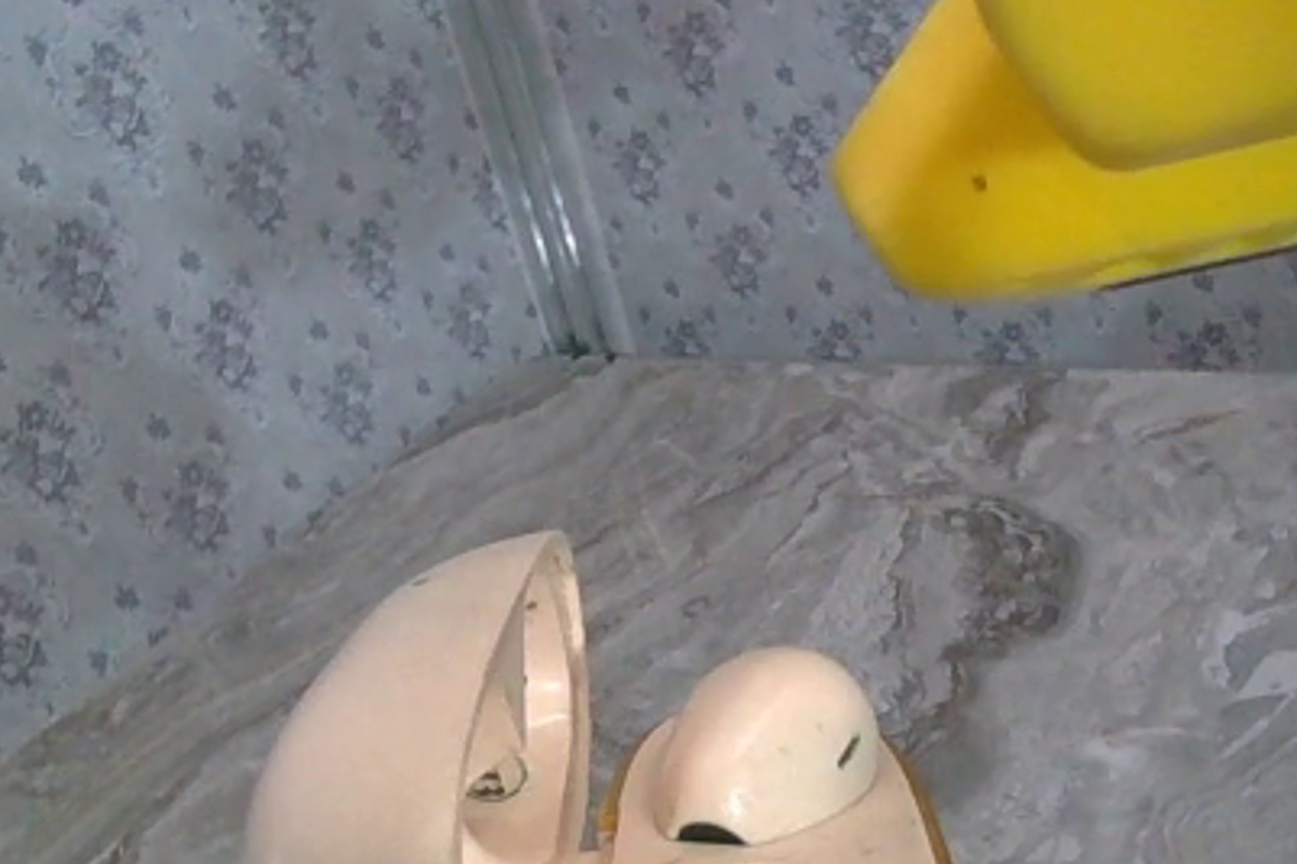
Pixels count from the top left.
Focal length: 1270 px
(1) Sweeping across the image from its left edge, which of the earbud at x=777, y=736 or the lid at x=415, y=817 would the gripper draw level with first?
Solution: the lid
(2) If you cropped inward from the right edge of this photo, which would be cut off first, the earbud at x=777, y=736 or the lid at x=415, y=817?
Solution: the earbud
